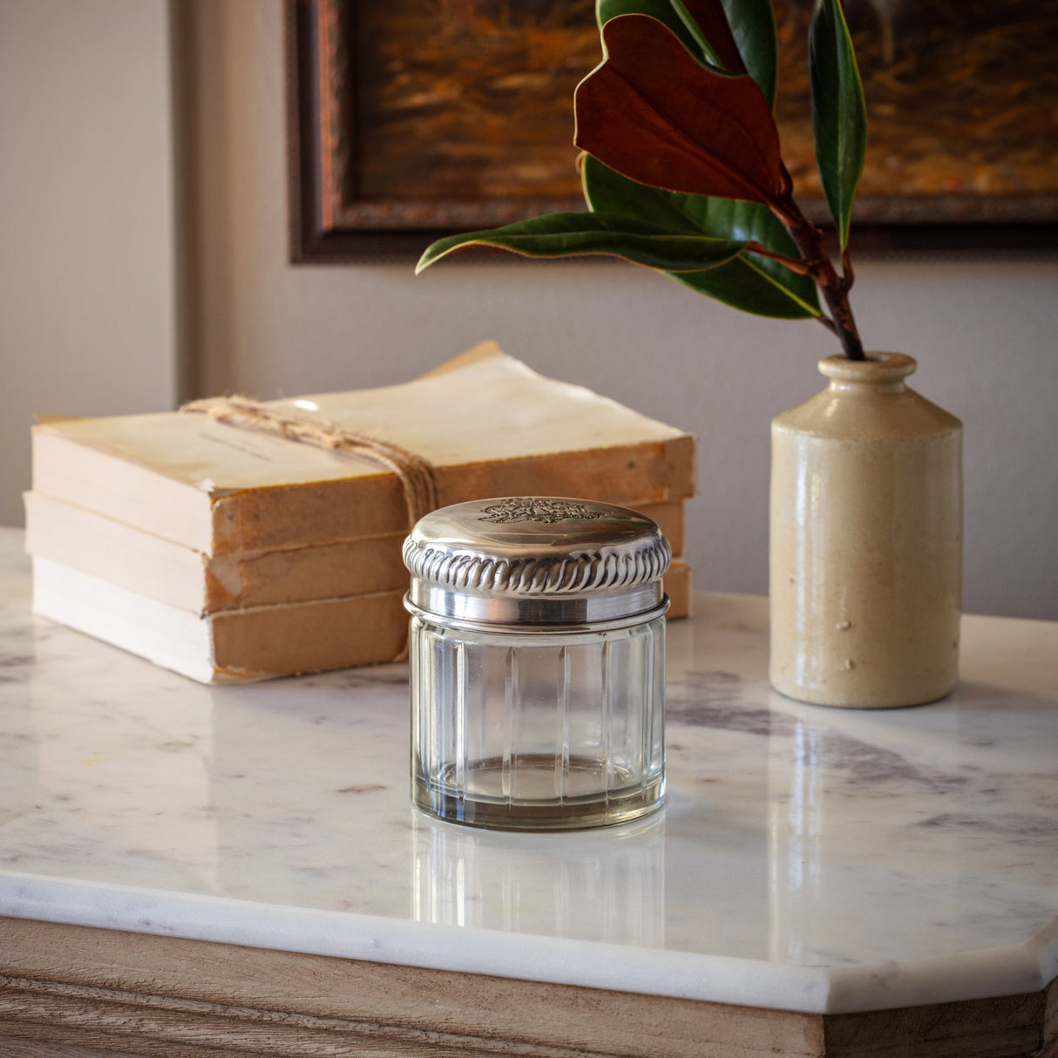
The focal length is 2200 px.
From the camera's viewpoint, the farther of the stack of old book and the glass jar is the stack of old book.
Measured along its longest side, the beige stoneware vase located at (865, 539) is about 0.12 meters.
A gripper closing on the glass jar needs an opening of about 0.07 meters.
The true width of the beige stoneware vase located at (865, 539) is 0.06 meters.
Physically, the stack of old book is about 0.24 meters in length.
